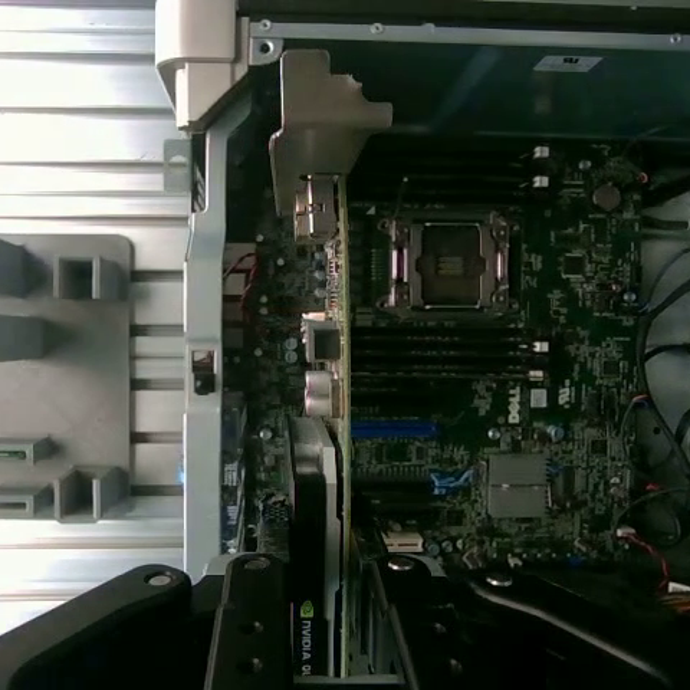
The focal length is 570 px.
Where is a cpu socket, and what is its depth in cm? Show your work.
Position in the image: (452, 258)
Endpoints: (391, 261), (508, 261)
Size in the image = 508 − 391 = 117 px
Actual size ≈ 8.3 cm
Distance from the camera = focal length × actual size / size in the image = 570 × 8.3 / 117 = 40.4 cm
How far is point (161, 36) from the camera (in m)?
0.251
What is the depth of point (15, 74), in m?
0.410
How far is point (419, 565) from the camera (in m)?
0.107
